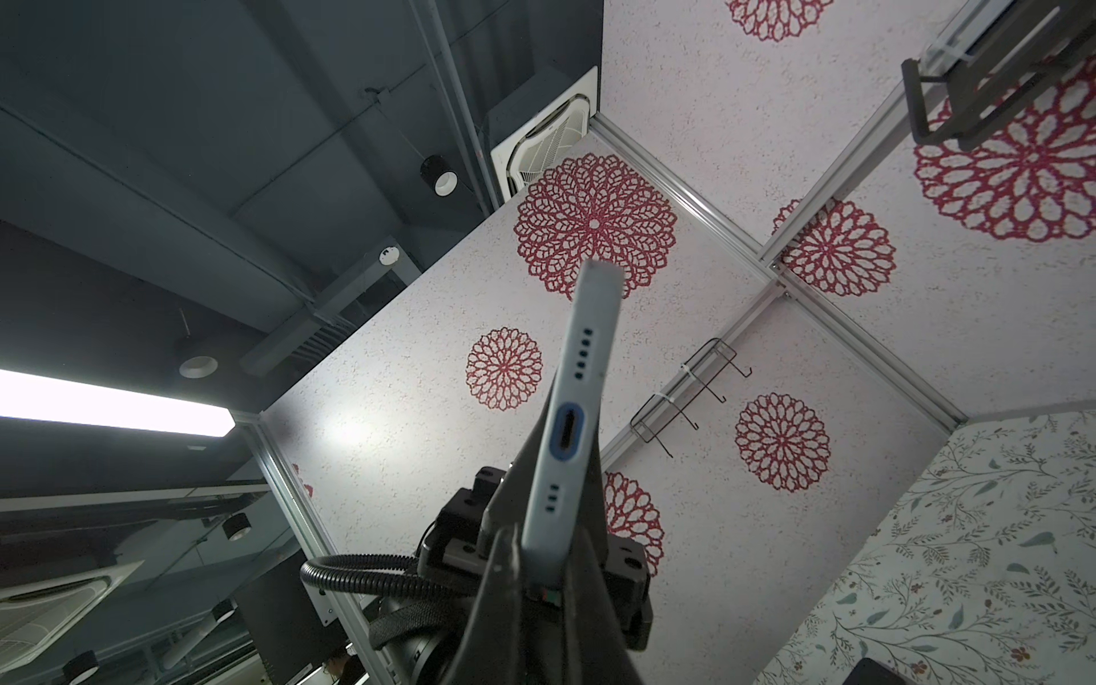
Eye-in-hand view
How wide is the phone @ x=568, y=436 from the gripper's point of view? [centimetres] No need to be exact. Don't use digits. One centimetre
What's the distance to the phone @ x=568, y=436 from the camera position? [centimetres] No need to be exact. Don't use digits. Eight centimetres
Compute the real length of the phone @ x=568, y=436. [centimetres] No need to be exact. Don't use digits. Seven centimetres
